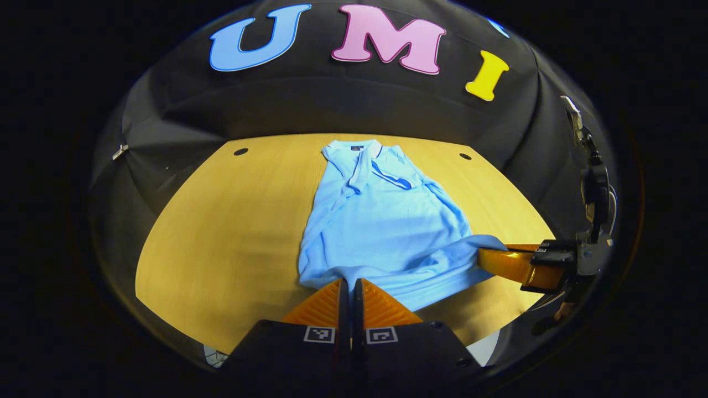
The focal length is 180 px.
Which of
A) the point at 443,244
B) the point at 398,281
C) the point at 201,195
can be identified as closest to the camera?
the point at 398,281

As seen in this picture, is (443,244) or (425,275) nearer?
(425,275)

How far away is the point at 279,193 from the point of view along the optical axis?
0.35 meters

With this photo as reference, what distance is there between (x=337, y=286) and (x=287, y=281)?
5.05 inches

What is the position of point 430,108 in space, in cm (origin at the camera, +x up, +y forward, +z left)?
(39.6, 51.6, -28.6)

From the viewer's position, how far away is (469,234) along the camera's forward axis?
28.9 cm

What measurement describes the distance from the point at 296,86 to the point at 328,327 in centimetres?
61.0

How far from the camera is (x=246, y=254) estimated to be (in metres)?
0.24

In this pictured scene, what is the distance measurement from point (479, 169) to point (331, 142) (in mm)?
539

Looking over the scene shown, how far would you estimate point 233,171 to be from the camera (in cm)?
40.6

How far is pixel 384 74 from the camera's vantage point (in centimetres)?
39.6

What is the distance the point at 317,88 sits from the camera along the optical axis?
43.0 cm

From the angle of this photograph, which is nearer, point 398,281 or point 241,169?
point 398,281

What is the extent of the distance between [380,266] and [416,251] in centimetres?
7.0

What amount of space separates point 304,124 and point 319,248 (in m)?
0.52

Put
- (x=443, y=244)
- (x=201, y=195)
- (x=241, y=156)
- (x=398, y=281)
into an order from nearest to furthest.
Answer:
(x=398, y=281)
(x=443, y=244)
(x=201, y=195)
(x=241, y=156)

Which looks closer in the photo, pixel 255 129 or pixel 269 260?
pixel 269 260

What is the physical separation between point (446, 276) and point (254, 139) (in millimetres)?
743

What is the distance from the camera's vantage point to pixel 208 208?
0.30 metres

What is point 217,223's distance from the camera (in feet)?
0.89

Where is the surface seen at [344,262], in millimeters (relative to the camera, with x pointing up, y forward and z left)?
(-97, 244, 12)

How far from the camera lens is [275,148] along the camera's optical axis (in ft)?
1.67

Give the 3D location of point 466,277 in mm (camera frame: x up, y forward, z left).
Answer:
(-97, 157, -132)
